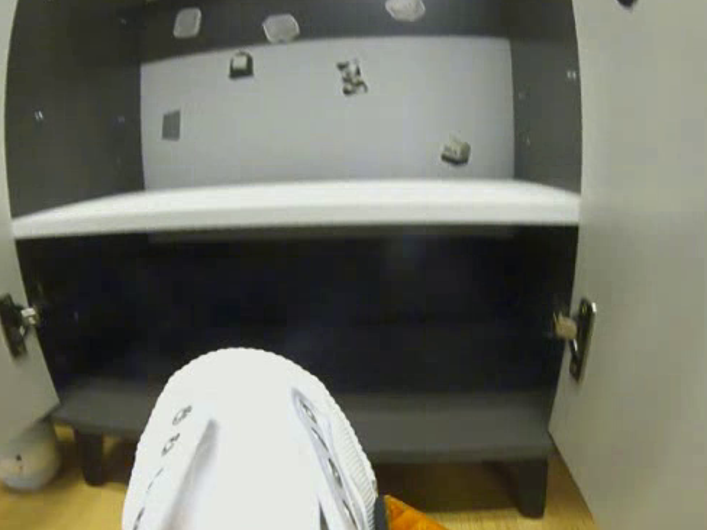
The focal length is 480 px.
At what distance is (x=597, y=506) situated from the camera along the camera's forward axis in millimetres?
244

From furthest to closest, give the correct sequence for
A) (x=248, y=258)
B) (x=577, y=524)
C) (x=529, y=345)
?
1. (x=248, y=258)
2. (x=529, y=345)
3. (x=577, y=524)

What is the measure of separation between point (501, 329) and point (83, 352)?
482 mm

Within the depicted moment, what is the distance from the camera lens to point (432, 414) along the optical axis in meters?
0.358

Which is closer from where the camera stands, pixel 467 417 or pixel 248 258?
pixel 467 417

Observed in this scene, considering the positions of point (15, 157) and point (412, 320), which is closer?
point (15, 157)

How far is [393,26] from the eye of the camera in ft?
1.686

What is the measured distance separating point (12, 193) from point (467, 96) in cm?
52.2

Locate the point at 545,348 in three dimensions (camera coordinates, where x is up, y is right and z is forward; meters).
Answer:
(-0.090, 0.184, 0.410)

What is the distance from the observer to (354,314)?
58.8 centimetres

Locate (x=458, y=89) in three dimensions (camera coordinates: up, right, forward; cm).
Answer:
(25.1, 13.0, 53.2)

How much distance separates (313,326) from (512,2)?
0.529 metres

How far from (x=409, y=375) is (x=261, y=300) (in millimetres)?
248

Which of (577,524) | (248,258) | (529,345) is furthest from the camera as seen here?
(248,258)

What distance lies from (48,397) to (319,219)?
338 mm

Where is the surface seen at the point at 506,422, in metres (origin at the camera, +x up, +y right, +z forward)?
(-0.143, 0.124, 0.340)

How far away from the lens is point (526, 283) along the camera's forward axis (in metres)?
0.471

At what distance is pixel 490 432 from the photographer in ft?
1.080

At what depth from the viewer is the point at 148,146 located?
583mm

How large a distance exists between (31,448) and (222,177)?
0.444m

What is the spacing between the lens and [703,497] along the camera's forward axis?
14.3 centimetres

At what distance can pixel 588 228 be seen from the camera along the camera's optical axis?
0.931 ft
